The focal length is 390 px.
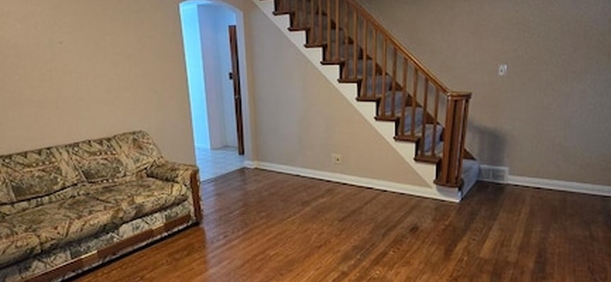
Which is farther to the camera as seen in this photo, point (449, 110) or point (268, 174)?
point (268, 174)

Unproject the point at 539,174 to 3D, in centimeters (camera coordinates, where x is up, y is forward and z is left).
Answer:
(-36, 411, -249)

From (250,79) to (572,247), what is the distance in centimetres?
372

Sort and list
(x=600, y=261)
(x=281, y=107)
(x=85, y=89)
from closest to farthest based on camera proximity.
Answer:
1. (x=600, y=261)
2. (x=85, y=89)
3. (x=281, y=107)

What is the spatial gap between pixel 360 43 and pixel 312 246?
9.79 feet

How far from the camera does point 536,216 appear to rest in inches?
130

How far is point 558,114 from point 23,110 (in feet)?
15.6

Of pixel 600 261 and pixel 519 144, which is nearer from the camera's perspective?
pixel 600 261

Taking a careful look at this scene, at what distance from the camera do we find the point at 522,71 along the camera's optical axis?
4028mm

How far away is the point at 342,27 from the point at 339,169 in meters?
1.84

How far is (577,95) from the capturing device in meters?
3.83

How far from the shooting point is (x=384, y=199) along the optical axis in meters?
3.83

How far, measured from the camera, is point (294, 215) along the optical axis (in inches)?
136

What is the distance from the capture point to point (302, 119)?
15.2 feet

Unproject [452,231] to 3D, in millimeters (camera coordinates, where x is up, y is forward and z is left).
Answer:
(-724, 3034, -1162)

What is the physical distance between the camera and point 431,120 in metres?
4.52

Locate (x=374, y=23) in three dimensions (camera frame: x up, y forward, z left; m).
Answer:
(1.18, 3.95, -0.69)

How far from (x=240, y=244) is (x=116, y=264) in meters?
0.85

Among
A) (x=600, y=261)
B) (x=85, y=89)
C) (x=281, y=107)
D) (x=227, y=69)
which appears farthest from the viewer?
(x=227, y=69)

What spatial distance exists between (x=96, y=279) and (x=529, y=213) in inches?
136

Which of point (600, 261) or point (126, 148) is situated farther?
point (126, 148)

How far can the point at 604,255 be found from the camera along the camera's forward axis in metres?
2.59

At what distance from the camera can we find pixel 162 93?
12.5 feet
